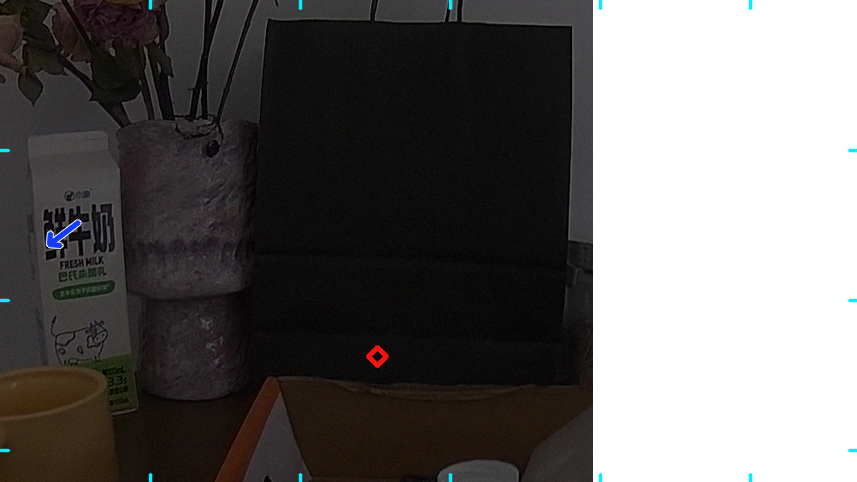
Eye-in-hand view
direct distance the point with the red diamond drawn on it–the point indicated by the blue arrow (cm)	27.8
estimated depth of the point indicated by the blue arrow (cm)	48.4
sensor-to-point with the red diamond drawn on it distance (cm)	52.0
